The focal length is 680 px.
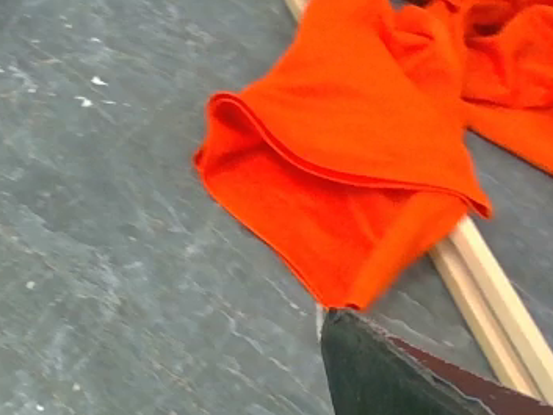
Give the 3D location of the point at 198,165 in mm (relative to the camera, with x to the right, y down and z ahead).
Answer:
(-57, -30, 490)

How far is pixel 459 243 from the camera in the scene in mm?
470

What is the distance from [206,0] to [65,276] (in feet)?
0.985

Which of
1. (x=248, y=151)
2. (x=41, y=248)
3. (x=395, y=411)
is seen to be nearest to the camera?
(x=395, y=411)

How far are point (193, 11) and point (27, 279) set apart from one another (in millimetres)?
294

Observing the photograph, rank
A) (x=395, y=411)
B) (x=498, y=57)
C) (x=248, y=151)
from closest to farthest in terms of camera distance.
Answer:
(x=395, y=411) → (x=248, y=151) → (x=498, y=57)

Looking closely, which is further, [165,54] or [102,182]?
[165,54]

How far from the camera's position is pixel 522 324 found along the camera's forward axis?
439 millimetres

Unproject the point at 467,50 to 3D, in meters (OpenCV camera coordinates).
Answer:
(0.153, -0.129, 0.612)

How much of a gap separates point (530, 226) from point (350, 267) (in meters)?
0.159

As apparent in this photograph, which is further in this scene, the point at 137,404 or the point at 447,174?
the point at 447,174

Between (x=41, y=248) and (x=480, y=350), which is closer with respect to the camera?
(x=41, y=248)

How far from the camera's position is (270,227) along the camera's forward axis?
47.5cm

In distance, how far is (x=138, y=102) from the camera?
0.512 m

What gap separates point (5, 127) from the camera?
46.3 centimetres

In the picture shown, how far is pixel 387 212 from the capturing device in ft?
1.602

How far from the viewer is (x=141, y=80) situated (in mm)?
526

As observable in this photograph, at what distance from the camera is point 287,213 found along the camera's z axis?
1.595ft

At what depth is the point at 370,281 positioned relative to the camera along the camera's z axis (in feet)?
1.430

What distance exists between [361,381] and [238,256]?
0.333 meters

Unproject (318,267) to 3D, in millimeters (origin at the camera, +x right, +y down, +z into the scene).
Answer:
(26, 40, 467)

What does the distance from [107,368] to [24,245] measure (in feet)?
0.325

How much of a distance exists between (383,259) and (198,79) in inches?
8.24
